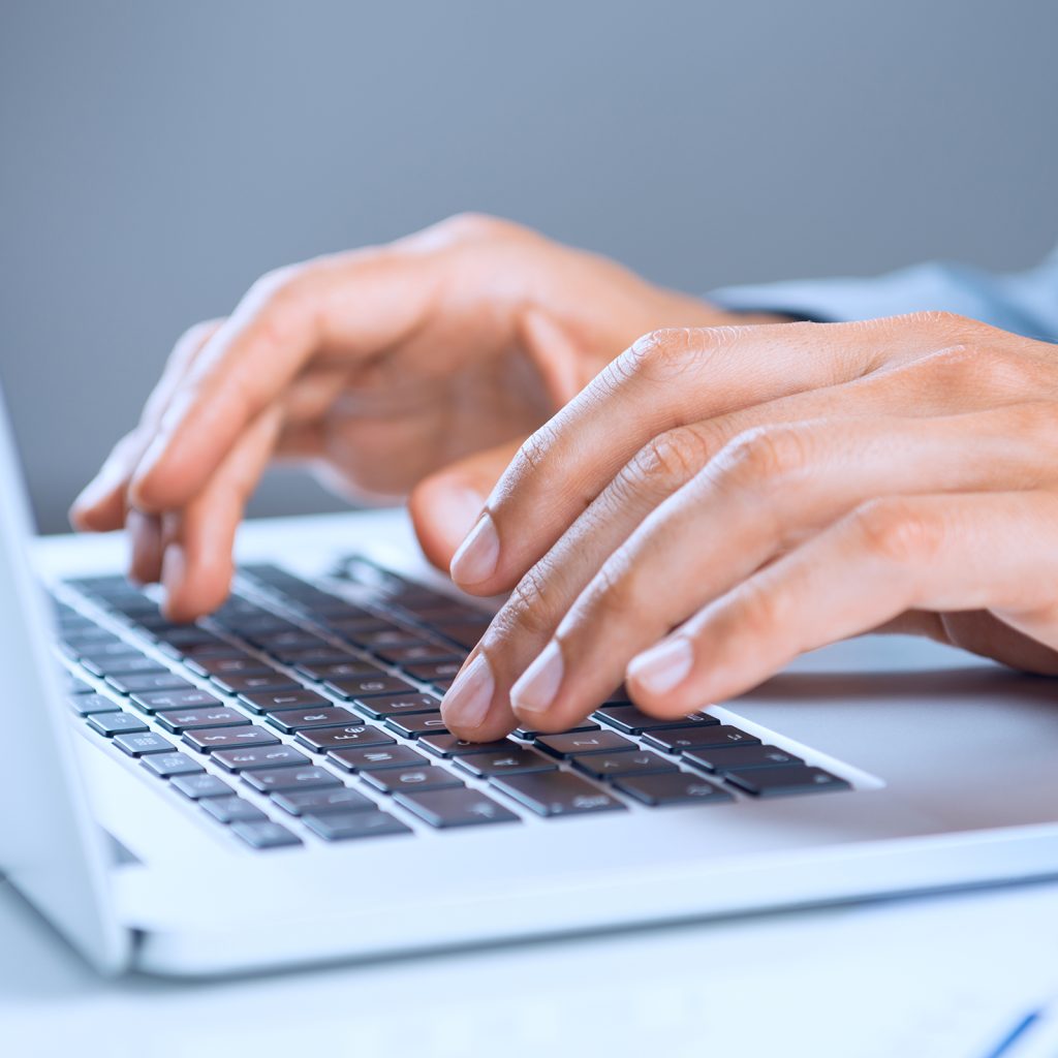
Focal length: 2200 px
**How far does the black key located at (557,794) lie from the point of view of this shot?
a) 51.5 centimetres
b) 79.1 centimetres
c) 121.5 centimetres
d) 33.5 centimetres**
d)

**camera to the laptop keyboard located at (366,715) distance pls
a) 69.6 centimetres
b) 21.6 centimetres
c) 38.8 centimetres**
c)

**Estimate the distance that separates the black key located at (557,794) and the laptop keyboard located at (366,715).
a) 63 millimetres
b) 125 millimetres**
a)

